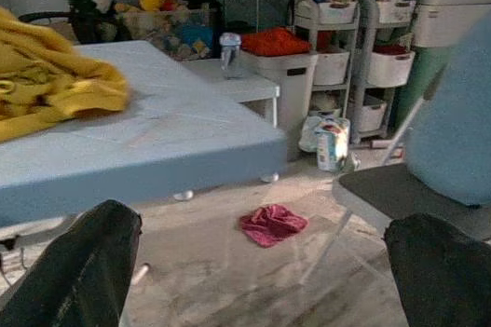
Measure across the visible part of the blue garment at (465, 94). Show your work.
Actual size ≈ 39.7 cm
Edges: (465, 36), (465, 204)
Apparent size = 204 − 36 = 168 px
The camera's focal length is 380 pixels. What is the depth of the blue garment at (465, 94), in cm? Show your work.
Depth = focal length × actual size / apparent size = 380 × 39.7 / 168 = 89.8 cm
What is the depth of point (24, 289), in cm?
6.3
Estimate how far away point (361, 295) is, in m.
1.161
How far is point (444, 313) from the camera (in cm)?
7.5
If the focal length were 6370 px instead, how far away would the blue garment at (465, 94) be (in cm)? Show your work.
Depth = focal length × actual size / apparent size = 6370 × 39.7 / 168 = 1505.3 cm
